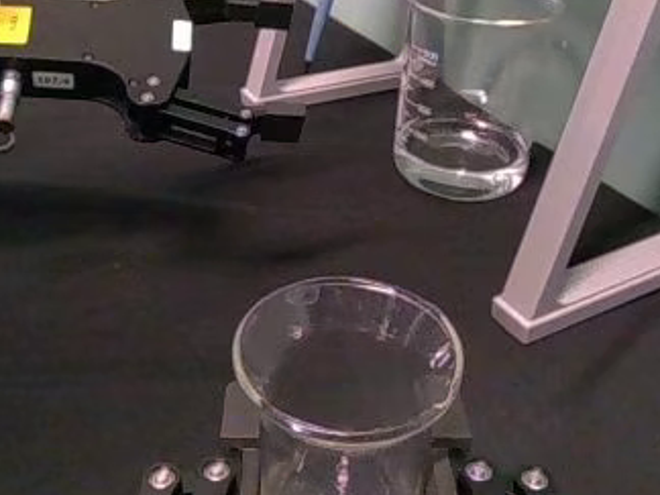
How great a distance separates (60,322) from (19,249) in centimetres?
6.9

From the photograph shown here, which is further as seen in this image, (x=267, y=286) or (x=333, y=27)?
(x=333, y=27)

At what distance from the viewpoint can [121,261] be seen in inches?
16.59

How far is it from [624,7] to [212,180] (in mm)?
266

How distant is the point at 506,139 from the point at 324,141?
0.421 feet

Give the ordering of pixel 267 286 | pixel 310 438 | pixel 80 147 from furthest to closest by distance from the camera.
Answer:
1. pixel 80 147
2. pixel 267 286
3. pixel 310 438

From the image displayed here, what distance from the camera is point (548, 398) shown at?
1.181 ft

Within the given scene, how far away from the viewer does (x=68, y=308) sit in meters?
0.39

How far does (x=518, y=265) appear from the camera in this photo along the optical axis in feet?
1.27

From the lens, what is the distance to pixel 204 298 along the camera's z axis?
0.40 metres

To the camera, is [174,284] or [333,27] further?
[333,27]

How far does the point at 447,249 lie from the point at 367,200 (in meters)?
0.06

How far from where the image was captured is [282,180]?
50.4 cm

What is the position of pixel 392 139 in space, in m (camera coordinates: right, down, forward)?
(0.044, -0.077, 0.563)

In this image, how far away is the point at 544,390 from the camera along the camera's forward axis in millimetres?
365

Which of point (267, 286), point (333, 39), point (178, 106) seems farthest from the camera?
point (333, 39)

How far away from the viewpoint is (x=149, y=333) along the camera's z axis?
1.238 ft

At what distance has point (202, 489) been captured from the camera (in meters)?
0.14

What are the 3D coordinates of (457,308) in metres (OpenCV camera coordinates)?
(0.063, 0.030, 0.409)

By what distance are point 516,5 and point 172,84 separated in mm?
256

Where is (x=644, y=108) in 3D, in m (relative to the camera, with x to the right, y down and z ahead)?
(0.192, -0.085, 0.487)

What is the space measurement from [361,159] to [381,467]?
0.40 m

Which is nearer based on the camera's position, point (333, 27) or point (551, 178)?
point (551, 178)
